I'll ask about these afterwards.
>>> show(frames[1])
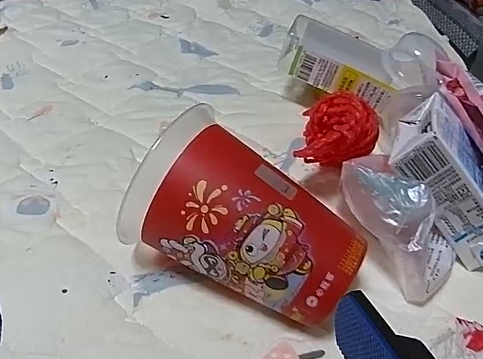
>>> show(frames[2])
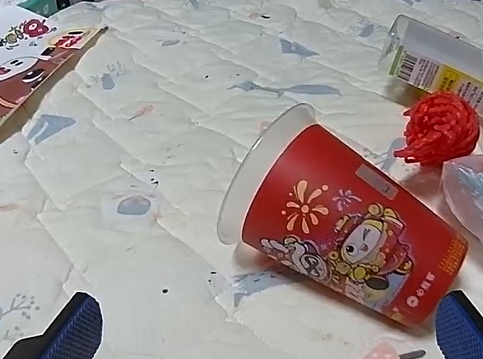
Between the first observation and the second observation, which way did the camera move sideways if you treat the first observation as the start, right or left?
left
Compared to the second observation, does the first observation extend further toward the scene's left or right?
right
